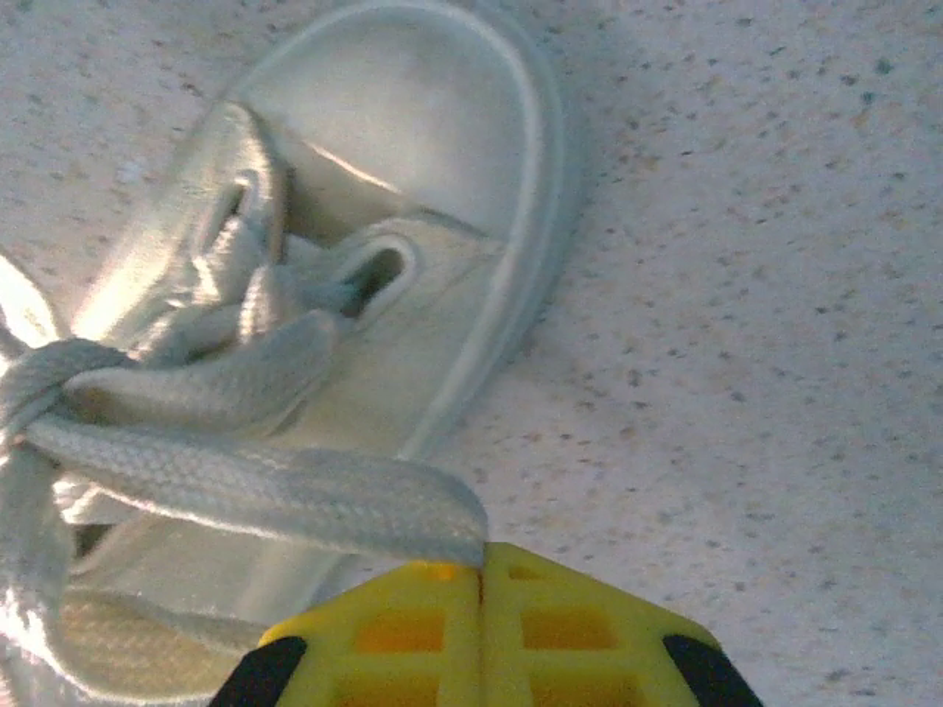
If this photo were rotated 360 degrees, which side would the knot be on, right or left?

left

Excluding the object nearer the left edge of the view, which one remains, the knot or the shoe?

the shoe

